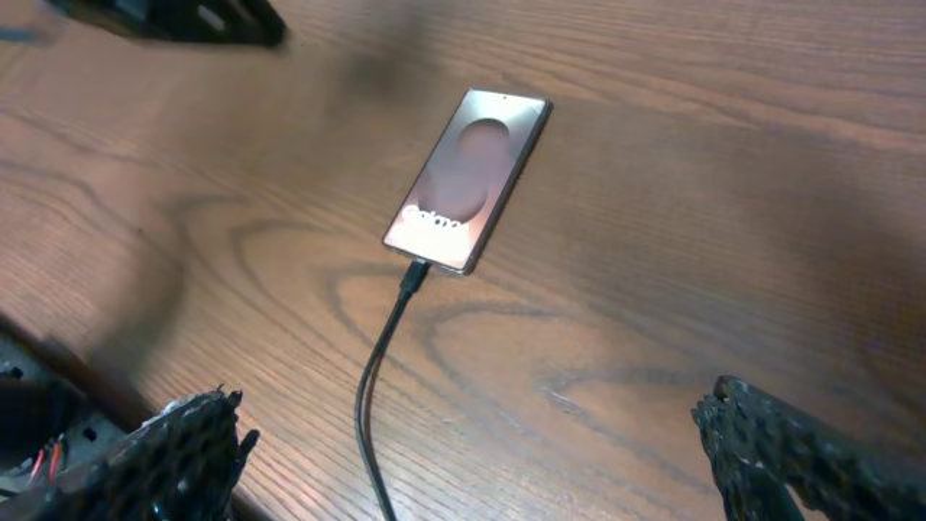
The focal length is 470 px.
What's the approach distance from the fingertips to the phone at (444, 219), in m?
0.266 metres
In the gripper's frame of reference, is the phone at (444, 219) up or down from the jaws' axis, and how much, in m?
down 0.051 metres
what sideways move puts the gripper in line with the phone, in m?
left 0.012 metres
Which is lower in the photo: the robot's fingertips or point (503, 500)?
point (503, 500)
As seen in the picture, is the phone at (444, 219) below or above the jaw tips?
above
